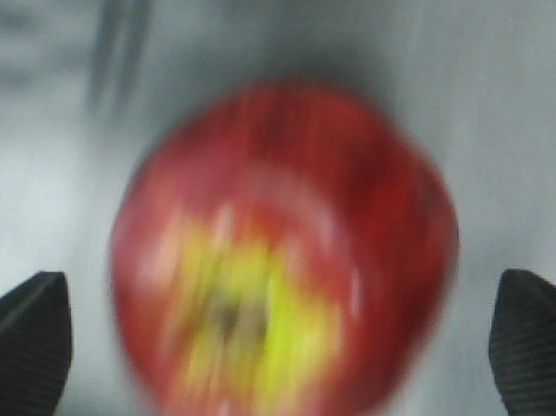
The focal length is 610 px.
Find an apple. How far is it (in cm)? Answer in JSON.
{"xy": [285, 242], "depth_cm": 11.7}
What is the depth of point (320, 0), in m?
0.164
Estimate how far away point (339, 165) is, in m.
0.125
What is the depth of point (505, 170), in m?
0.163
